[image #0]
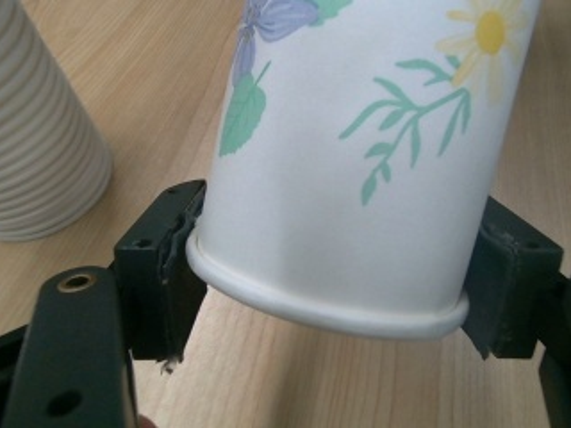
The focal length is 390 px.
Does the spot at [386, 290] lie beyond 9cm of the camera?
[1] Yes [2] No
[2]
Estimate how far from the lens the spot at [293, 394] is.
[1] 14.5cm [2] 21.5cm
[1]
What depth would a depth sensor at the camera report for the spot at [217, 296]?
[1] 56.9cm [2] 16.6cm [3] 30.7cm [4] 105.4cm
[2]
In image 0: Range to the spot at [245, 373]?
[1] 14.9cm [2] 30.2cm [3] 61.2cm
[1]
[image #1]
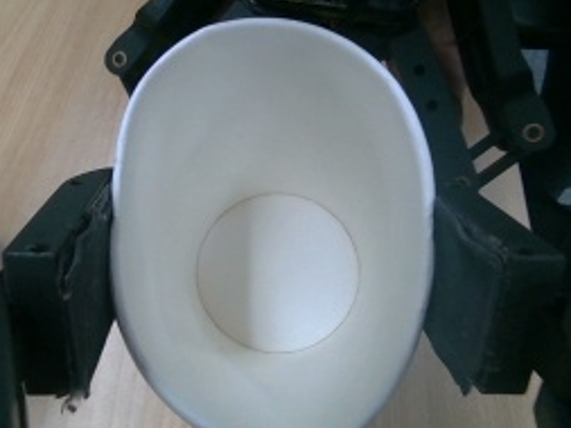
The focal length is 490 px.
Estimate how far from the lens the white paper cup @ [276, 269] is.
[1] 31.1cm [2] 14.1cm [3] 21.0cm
[2]
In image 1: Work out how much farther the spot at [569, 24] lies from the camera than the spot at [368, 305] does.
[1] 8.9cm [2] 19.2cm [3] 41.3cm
[2]
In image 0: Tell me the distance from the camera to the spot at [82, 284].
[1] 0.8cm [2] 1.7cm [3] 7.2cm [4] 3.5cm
[3]
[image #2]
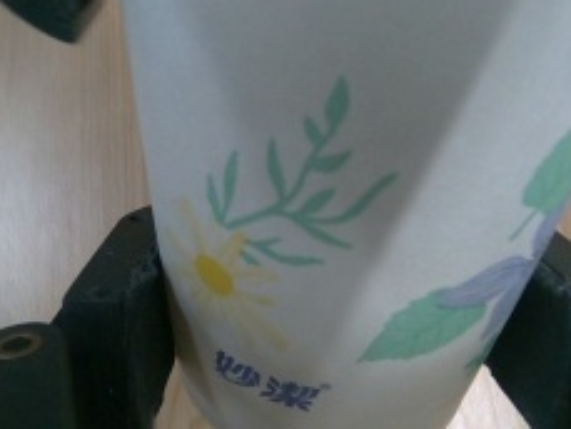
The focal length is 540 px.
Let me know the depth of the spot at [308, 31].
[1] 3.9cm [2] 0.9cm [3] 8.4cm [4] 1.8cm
[1]
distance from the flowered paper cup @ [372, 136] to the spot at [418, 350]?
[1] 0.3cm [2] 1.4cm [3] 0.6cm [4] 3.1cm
[4]
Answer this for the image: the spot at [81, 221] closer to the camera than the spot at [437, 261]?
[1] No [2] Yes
[1]
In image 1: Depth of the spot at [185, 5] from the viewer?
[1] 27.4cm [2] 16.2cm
[2]
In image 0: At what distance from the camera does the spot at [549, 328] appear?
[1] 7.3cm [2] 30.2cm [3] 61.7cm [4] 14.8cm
[1]
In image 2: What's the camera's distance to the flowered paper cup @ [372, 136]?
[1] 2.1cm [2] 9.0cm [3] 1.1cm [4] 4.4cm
[4]
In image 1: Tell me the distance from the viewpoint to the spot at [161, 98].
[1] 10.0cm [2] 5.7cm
[1]
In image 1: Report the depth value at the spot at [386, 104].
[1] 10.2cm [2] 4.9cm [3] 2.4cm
[1]
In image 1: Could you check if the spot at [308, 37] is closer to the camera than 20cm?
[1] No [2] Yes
[2]
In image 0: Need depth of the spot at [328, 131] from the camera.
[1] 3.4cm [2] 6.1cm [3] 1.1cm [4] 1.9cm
[2]
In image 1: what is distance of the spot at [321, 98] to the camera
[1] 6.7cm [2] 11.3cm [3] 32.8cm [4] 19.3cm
[2]
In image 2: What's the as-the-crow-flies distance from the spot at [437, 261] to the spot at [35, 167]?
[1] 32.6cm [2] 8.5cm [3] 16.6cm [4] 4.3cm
[3]
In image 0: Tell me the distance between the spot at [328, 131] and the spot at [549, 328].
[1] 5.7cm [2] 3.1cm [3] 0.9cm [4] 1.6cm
[1]
